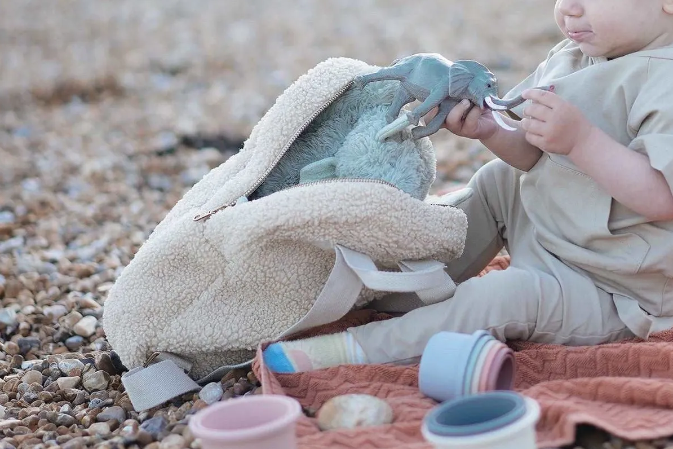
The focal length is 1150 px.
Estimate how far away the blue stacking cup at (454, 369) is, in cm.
274.2
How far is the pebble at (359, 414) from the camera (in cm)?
268.9
